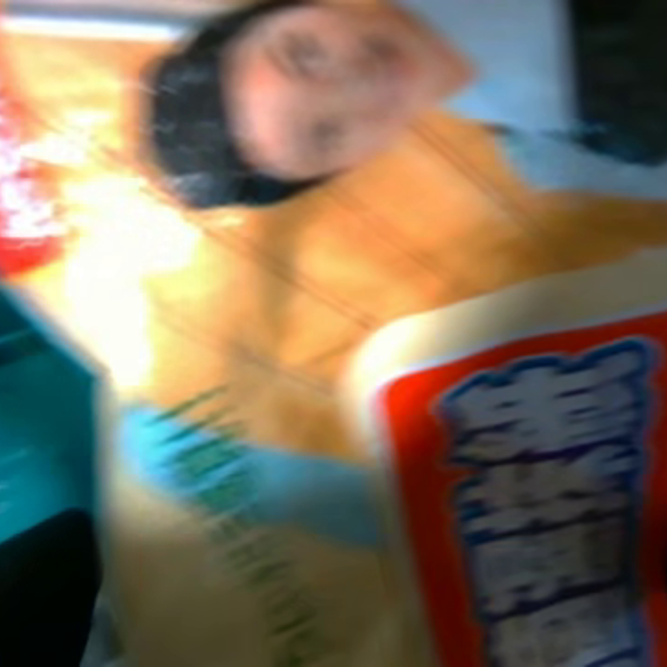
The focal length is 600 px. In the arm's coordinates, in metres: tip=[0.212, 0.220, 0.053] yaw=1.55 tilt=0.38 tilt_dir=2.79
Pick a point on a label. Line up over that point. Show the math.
Label: at (543, 490)
Going straight down, the gripper lands at: (373, 547)
Error right in the picture ≈ 0.023 m
Error up in the picture ≈ 0.012 m
Picture right, in the arm's axes = (cos(yaw), sin(yaw)) = (cos(1.55), sin(1.55)) = (0.021, 1.000)
Picture up, in the arm's axes = (-sin(yaw), cos(yaw)) = (-1.000, 0.021)
Move = error right * picture right + error up * picture up = 0.023 * (0.021, 1.000) + 0.012 * (-1.000, 0.021) = (-0.012, 0.023) m
Goal = tip + move = (0.212, 0.220) + (-0.012, 0.023) = (0.200, 0.243) m
Length of the move = sqrt((-0.012)^2 + 0.023^2) = 0.026 m
Lined up already (within 0.02 m)? 0.026 >= 0.02, so no
